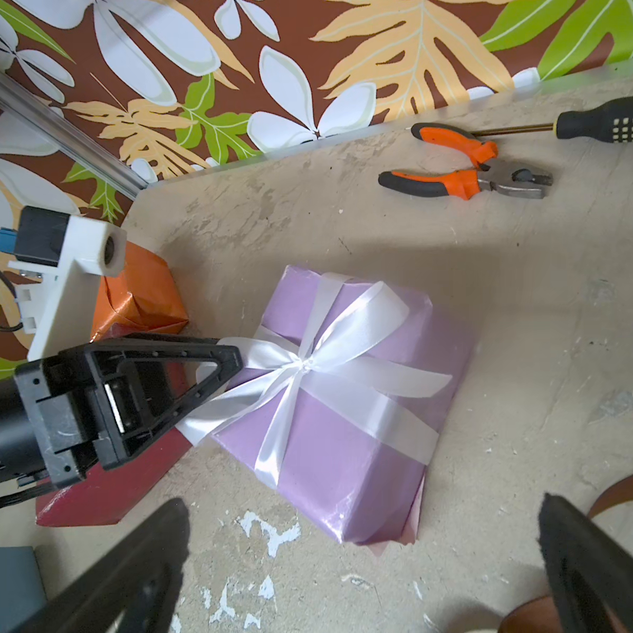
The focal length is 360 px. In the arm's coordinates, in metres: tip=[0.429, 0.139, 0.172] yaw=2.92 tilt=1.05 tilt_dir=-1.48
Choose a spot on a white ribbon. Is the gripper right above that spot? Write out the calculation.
White ribbon: at (352, 381)
Going straight down, the gripper lands at: (485, 524)
Offset right in the image ≈ -0.048 m
Offset up in the image ≈ 0.067 m
Image right, in the arm's axes = (cos(yaw), sin(yaw)) = (cos(2.92), sin(2.92)) = (-0.976, 0.220)
Image up, in the arm's axes = (-sin(yaw), cos(yaw)) = (-0.220, -0.976)
Move = offset right × image right + offset up × image up = -0.048 × (-0.976, 0.220) + 0.067 × (-0.220, -0.976) = (0.032, -0.076) m
Target = tip + move = (0.429, 0.139) + (0.032, -0.076) = (0.461, 0.063) m
Distance to move = √(0.032² + (-0.076)²) = 0.082 m
Lined up (within 0.02 m)? 0.082 ≥ 0.02, so no
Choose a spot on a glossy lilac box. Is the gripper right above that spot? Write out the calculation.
Glossy lilac box: at (348, 480)
Going straight down, the gripper lands at: (485, 524)
Offset right in the image ≈ -0.054 m
Offset up in the image ≈ 0.018 m
Image right, in the arm's axes = (cos(yaw), sin(yaw)) = (cos(2.92), sin(2.92)) = (-0.976, 0.220)
Image up, in the arm's axes = (-sin(yaw), cos(yaw)) = (-0.220, -0.976)
Move = offset right × image right + offset up × image up = -0.054 × (-0.976, 0.220) + 0.018 × (-0.220, -0.976) = (0.049, -0.029) m
Target = tip + move = (0.429, 0.139) + (0.049, -0.029) = (0.478, 0.110) m
Distance to move = √(0.049² + (-0.029)²) = 0.057 m
Lined up (within 0.02 m)? 0.057 ≥ 0.02, so no
